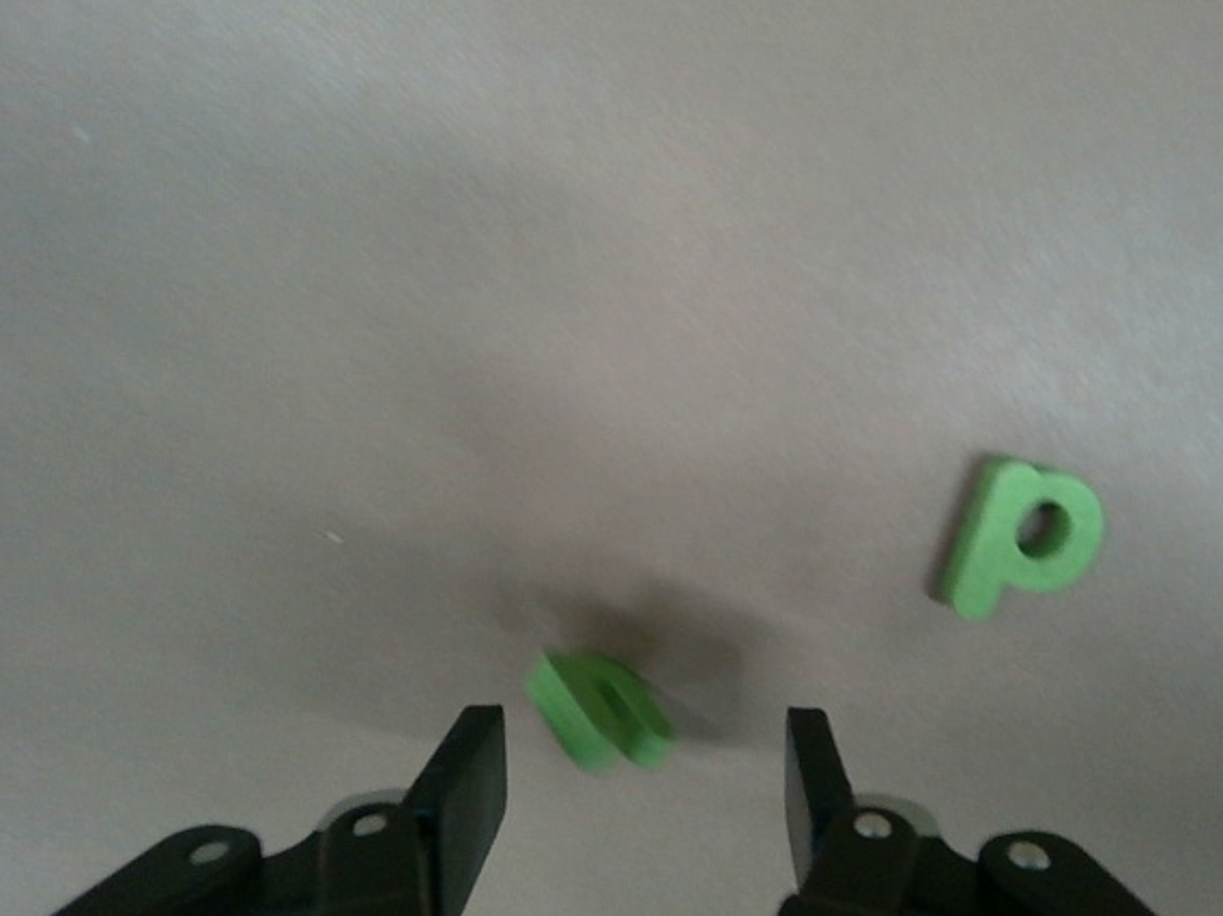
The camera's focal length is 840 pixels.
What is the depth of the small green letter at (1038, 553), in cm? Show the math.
Physical span: about 2.5 cm
Endpoints: (964, 527), (1085, 570)
Span in pixels = sqrt((1085 - 964)^2 + (570 - 527)^2) = 128 px
Distance from the camera = focal length * physical span / span in pixels = 840 * 2.5 / 128 = 16.4 cm
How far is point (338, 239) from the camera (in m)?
0.151
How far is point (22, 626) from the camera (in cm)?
16.4
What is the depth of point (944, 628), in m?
0.170
